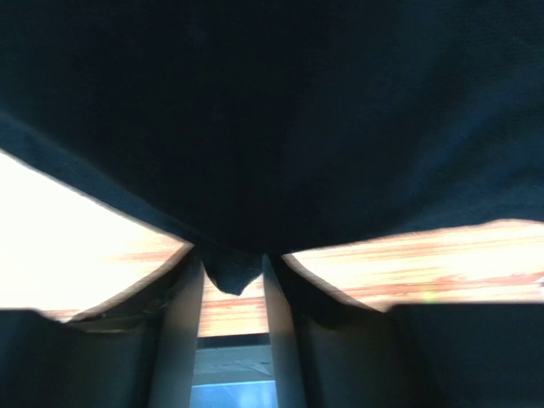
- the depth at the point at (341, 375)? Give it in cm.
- 4.6 centimetres.
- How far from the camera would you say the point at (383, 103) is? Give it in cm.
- 10.7 centimetres.
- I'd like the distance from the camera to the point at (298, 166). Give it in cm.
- 12.0 centimetres.
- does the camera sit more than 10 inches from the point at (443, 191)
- No.
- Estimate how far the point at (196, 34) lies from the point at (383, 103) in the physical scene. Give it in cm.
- 5.5 centimetres.
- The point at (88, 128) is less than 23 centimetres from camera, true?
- Yes.
